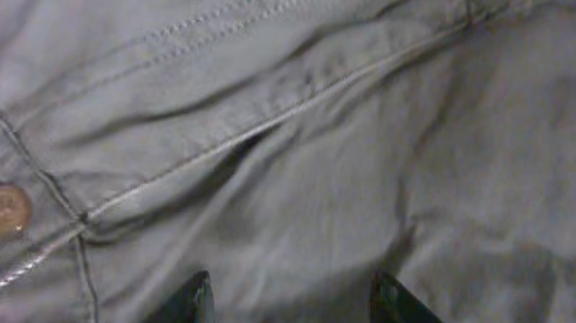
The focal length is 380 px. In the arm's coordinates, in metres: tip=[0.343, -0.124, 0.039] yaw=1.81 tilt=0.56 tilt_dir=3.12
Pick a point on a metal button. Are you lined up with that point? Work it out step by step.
Metal button: at (6, 204)
Where the gripper would land: (271, 256)
Gap right in the picture ≈ -0.091 m
Gap up in the picture ≈ 0.019 m
Picture right, in the arm's axes = (cos(yaw), sin(yaw)) = (cos(1.81), sin(1.81)) = (-0.237, 0.972)
Picture up, in the arm's axes = (-sin(yaw), cos(yaw)) = (-0.972, -0.237)
Move = gap right · picture right + gap up · picture up = -0.091 · (-0.237, 0.972) + 0.019 · (-0.972, -0.237) = (0.003, -0.093) m
Target = tip + move = (0.343, -0.124) + (0.003, -0.093) = (0.346, -0.217) m
Length of the move = √(0.003² + (-0.093)²) = 0.093 m
Lined up (within 0.02 m)? 0.093 ≥ 0.02, so no
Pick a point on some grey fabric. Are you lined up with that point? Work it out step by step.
Grey fabric: at (292, 118)
Where the gripper would land: (271, 256)
Gap right in the picture ≈ 0.008 m
Gap up in the picture ≈ 0.053 m
Picture right, in the arm's axes = (cos(yaw), sin(yaw)) = (cos(1.81), sin(1.81)) = (-0.237, 0.972)
Picture up, in the arm's axes = (-sin(yaw), cos(yaw)) = (-0.972, -0.237)
Move = gap right · picture right + gap up · picture up = 0.008 · (-0.237, 0.972) + 0.053 · (-0.972, -0.237) = (-0.053, -0.005) m
Target = tip + move = (0.343, -0.124) + (-0.053, -0.005) = (0.290, -0.129) m
Length of the move = √((-0.053)² + (-0.005)²) = 0.053 m
Lined up (within 0.02 m)? 0.053 ≥ 0.02, so no
